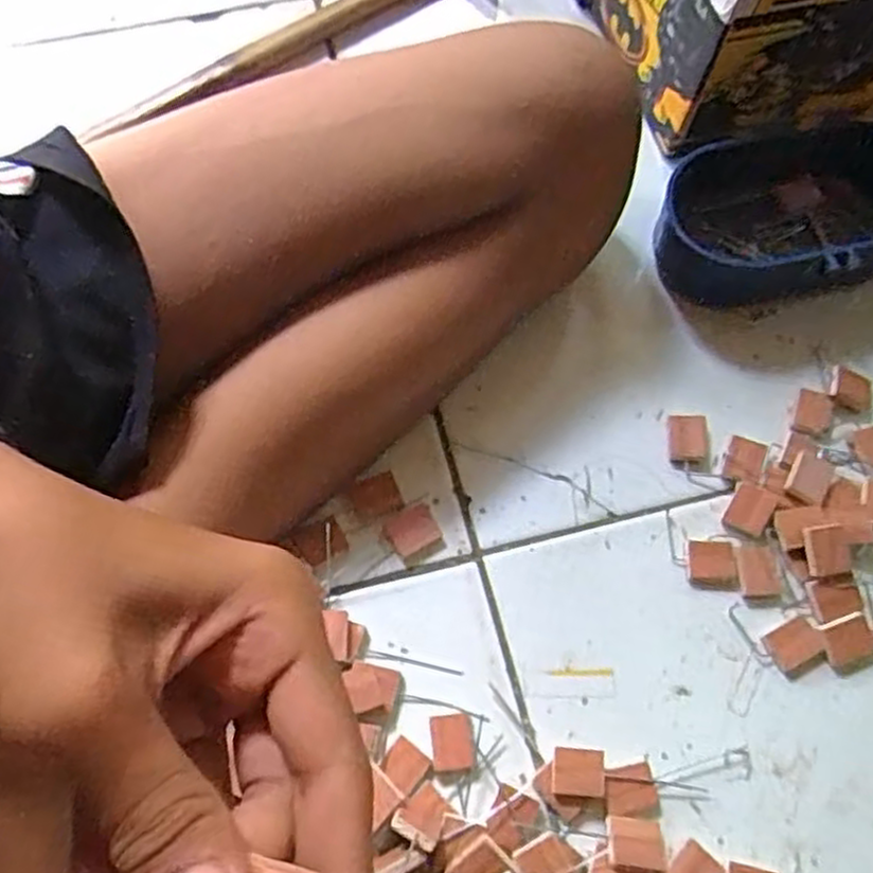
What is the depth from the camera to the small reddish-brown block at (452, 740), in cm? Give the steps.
Edge pixels: (453, 713), (452, 774)
Real span across the line of sight ≈ 2.7 cm
Apparent span = sqrt((453 - 452)^2 + (774 - 713)^2) = 61 px
Focal length ≈ 810 px
Depth = focal length * real span / apparent span = 810 * 2.7 / 61 = 35.9 cm
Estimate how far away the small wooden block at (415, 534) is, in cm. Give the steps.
Edge pixels: (389, 543), (436, 520)
Real span across the line of sight ≈ 2.6 cm
Apparent span = sqrt((436 - 389)^2 + (543 - 520)^2) = 52 px
Depth = focal length * real span / apparent span = 810 * 2.6 / 52 = 40.5 cm
